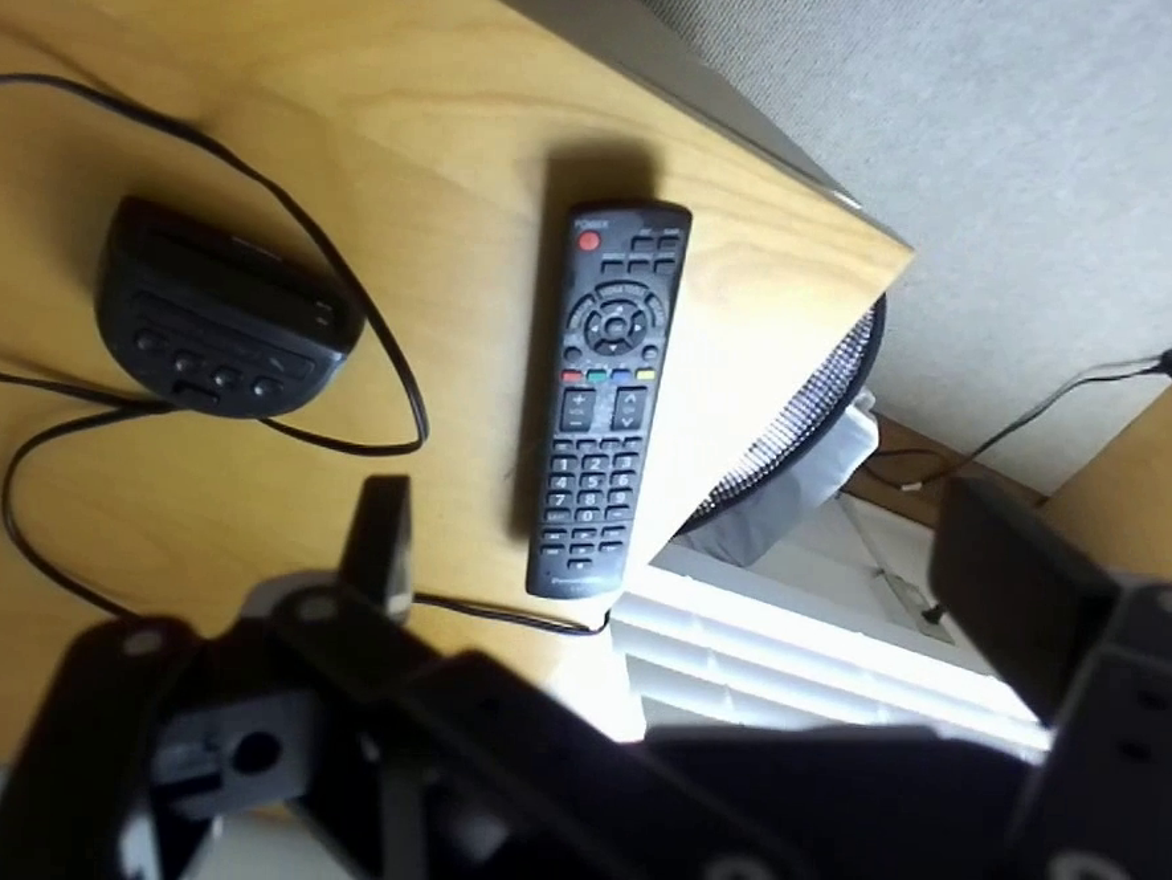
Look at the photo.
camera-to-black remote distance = 17.0 inches.
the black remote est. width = 1.8 inches.
